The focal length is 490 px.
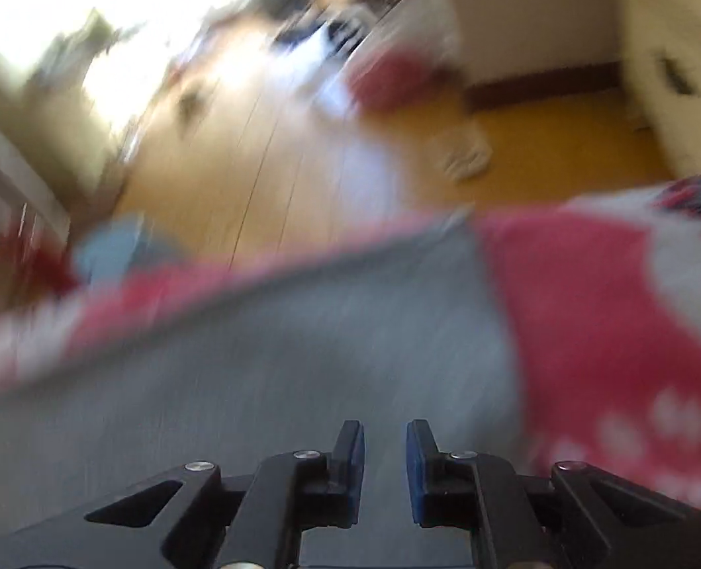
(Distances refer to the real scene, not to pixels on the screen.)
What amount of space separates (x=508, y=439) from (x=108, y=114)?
2.596 m

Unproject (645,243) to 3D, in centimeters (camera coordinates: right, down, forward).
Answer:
(14.4, -2.3, 21.1)

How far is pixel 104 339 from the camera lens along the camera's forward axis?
0.331 metres

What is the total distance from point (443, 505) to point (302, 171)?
124.8 centimetres

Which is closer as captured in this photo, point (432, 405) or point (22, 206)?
point (432, 405)

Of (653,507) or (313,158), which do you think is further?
(313,158)

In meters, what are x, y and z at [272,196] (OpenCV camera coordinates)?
(-0.203, -0.229, 1.257)

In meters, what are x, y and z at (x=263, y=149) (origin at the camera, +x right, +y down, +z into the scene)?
(-0.268, -0.412, 1.451)

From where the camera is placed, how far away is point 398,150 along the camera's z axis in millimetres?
1173

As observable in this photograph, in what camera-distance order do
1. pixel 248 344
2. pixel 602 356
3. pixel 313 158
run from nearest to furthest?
pixel 602 356 < pixel 248 344 < pixel 313 158

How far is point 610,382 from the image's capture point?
0.586 ft

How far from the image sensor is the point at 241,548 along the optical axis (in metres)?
0.062

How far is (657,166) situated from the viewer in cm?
84.2

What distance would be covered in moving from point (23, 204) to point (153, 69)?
124.6 cm

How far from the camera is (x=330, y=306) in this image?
0.261 m

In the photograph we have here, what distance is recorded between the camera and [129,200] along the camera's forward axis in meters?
1.638

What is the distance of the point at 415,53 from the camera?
1173mm

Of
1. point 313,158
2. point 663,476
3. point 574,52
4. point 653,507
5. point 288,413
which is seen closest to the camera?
point 653,507

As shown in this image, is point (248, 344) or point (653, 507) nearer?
point (653, 507)

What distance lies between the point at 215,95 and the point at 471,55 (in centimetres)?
126.8

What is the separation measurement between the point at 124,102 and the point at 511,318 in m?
2.708

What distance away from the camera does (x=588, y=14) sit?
91.3cm

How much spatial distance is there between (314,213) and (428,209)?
28.2 cm
